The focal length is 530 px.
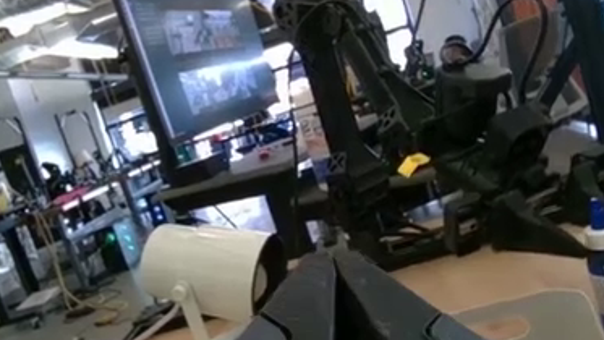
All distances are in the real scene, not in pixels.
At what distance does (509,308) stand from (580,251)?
95 mm

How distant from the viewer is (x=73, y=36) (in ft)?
16.520

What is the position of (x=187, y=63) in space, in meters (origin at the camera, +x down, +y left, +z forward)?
(-0.287, 0.313, 1.411)

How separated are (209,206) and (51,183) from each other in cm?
372.5

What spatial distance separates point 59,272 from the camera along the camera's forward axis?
4395mm

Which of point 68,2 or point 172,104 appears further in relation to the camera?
point 68,2

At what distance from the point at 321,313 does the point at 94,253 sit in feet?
16.892

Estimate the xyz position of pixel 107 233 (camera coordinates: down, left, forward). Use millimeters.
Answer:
(605, 1838, 4864)

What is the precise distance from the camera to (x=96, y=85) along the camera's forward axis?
17.159 ft

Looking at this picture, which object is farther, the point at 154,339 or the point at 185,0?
the point at 185,0

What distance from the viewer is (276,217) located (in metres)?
1.268

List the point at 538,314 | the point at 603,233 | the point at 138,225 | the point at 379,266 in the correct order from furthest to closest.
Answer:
the point at 138,225 > the point at 379,266 > the point at 603,233 > the point at 538,314

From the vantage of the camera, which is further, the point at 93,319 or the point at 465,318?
the point at 93,319

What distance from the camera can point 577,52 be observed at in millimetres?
715

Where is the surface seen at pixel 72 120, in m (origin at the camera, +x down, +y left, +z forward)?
(-0.491, 2.292, 5.112)

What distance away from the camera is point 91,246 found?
15.681ft

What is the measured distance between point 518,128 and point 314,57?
30.3 cm

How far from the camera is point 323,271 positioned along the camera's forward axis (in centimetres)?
9.4

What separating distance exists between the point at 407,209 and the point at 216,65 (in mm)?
792

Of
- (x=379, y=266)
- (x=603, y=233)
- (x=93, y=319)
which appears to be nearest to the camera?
(x=603, y=233)

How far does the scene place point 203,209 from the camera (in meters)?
1.451

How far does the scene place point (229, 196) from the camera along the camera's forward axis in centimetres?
131.5

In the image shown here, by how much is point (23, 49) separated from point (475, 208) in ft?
18.124
